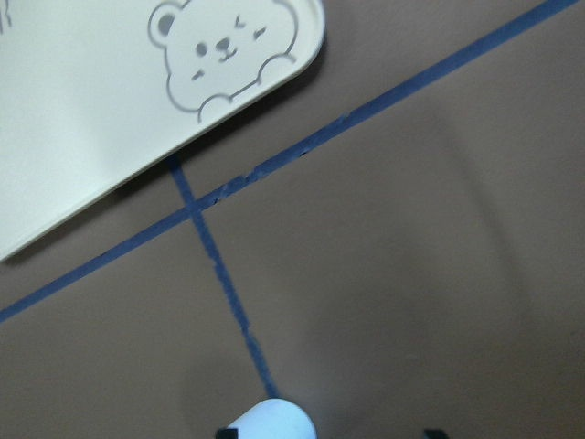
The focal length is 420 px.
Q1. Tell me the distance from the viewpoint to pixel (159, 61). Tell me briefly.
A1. I'd say 33.2 centimetres.

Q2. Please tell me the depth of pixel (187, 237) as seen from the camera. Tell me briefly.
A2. Depth: 33.4 centimetres.

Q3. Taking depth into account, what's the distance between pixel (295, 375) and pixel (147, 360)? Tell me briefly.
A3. About 12.8 centimetres apart.

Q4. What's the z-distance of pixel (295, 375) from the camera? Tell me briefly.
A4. It's 31.3 centimetres away.

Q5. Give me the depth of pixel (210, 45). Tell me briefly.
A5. About 31.9 centimetres.

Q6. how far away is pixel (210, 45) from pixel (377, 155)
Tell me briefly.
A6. About 15.2 centimetres apart.

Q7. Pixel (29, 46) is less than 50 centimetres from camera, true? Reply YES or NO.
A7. YES

